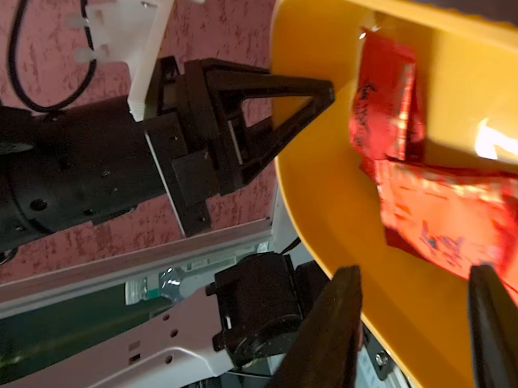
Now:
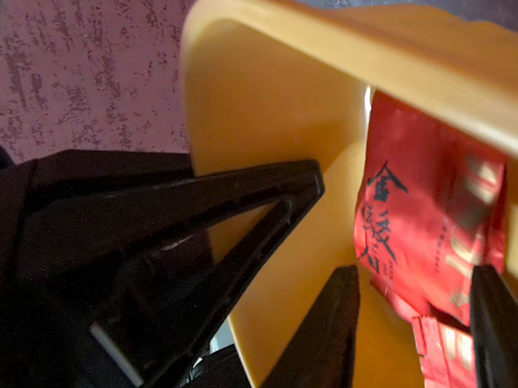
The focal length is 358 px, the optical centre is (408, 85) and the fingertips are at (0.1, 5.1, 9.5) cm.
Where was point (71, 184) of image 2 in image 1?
[219, 69]
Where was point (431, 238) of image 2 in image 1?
[386, 113]
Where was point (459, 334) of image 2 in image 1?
[397, 164]
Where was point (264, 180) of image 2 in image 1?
[306, 83]
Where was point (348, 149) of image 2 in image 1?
[349, 83]
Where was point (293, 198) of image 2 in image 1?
[318, 98]
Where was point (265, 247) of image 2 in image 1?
[301, 121]
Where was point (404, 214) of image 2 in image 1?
[374, 103]
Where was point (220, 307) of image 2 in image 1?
[276, 146]
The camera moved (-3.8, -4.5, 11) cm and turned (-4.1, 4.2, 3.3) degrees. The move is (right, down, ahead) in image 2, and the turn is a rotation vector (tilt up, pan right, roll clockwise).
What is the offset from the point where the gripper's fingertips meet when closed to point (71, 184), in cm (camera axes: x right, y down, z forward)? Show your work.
Same point in image 1: (219, 69)
Lens distortion: small
Corrected for the turn = (219, 69) rotated by (4.1, -4.2, -3.3) degrees = (182, 54)
Parallax in y = 54 - 184 = -130 px
Pixels from centre = 54 - 85 = -31 px
Depth = (focal length * move down - pixels from centre * move ahead) / parallax = (358 * (-4.5) - (-31) * 11) / (-130) = (-1611 - (-341)) / (-130) = -1270 / (-130) = 9.8 cm
Right of the camera: about -9.2 cm
Down from the camera: about 2.5 cm
From the fingertips = (right, down, depth) - fingertips = (-9.2, 2.5, 9.8) - (0.1, 5.1, 9.5) = (-9.3, -2.6, 0.3) cm
Would the fingertips close on that exact spot? no
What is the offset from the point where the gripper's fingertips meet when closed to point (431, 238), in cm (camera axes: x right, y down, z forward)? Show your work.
Same point in image 1: (386, 113)
Lens distortion: small
Corrected for the turn = (386, 113) rotated by (4.1, -4.2, -3.3) degrees = (361, 89)
Parallax in y = 89 - 238 = -149 px
Pixels from centre = 89 - 85 = 4 px
Depth = (focal length * move down - pixels from centre * move ahead) / parallax = (358 * (-4.5) - 4 * 11) / (-149) = (-1611 - 44) / (-149) = -1655 / (-149) = 11.1 cm
Right of the camera: about 0.7 cm
Down from the camera: about 4.4 cm
From the fingertips = (right, down, depth) - fingertips = (0.7, 4.4, 11.1) - (0.1, 5.1, 9.5) = (0.6, -0.7, 1.6) cm
Would the fingertips close on that exact spot? no
